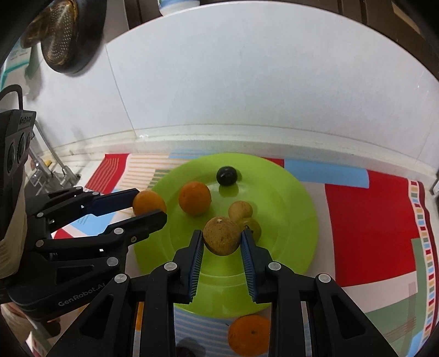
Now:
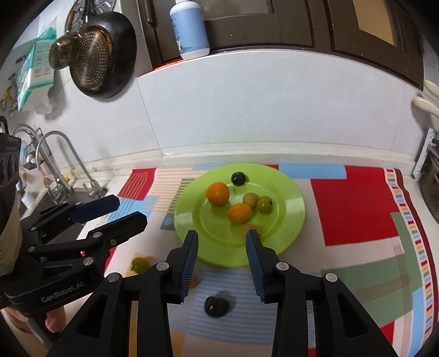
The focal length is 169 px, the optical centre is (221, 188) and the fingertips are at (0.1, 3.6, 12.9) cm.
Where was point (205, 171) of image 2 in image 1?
[185, 161]
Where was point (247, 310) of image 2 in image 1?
out of view
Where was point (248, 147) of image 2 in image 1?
[244, 132]
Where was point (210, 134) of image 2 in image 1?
[194, 112]
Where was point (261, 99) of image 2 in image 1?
[266, 66]
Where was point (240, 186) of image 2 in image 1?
[228, 186]
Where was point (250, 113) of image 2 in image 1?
[249, 84]
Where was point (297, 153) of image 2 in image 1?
[310, 146]
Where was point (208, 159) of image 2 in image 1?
[191, 145]
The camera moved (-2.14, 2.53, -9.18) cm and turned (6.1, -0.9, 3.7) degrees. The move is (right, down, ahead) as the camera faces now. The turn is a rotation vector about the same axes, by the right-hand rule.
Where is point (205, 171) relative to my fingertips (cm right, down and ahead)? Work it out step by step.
Same point in image 1: (185, 161)
Lens distortion: small
Corrected for the turn = (185, 161) rotated by (-6.1, 0.9, -3.7) degrees = (187, 182)
Shift in x = 187 - 205 = -18 px
Pixels from centre = 187 - 221 = -34 px
Depth = (focal length * move right - pixels from centre * move ahead) / shift = (169 * (-2.14) - (-34) * (-9.18)) / (-18) = (-361.66 - 312.12) / (-18) = -673.78 / (-18) = 37.4 cm
Right of the camera ≈ -3.6 cm
Down from the camera ≈ -3.9 cm
Offset = (right, down, depth) - fingertips = (-3.6, -3.9, 37.4) - (0.1, 3.6, 12.9) = (-3.7, -7.5, 24.5) cm
Between the fingers? no
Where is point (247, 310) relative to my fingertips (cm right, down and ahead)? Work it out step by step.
Same point in image 1: out of view, so can't triangulate
Depth ≈ 16.8 cm
Right of the camera ≈ 3.2 cm
Down from the camera ≈ 15.0 cm
Offset = (right, down, depth) - fingertips = (3.2, 15.0, 16.8) - (0.1, 3.6, 12.9) = (3.1, 11.4, 3.9) cm
Between the fingers? no
